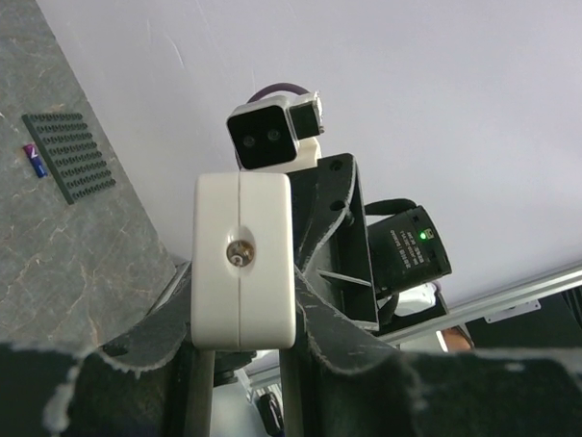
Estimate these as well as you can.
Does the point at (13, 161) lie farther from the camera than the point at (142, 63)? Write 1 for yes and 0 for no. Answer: 0
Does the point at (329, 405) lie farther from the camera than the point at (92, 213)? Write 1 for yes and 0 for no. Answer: 0
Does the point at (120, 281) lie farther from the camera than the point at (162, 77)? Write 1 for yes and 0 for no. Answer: 0
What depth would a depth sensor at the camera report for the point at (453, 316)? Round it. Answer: Seen from the camera, the point at (453, 316) lies at a depth of 84 cm.
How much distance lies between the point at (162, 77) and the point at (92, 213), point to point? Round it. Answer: Measured point to point, the point at (162, 77) and the point at (92, 213) are 30 cm apart.
